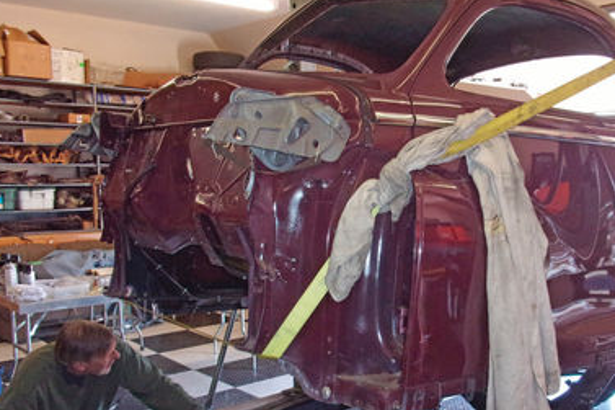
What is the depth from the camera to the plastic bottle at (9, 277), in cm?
472.7
